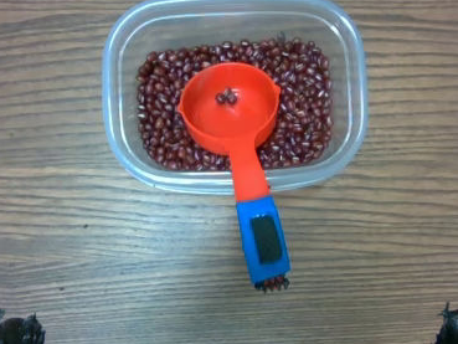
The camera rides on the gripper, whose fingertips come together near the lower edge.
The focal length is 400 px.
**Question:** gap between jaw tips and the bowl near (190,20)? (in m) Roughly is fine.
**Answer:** Something like 0.22 meters.

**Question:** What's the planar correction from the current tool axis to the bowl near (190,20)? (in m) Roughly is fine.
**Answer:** Shift 0.03 meters to the left and 0.06 meters up.

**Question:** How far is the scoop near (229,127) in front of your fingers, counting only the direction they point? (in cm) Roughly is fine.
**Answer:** Still 19 centimeters.

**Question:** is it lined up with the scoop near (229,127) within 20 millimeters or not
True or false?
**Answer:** true

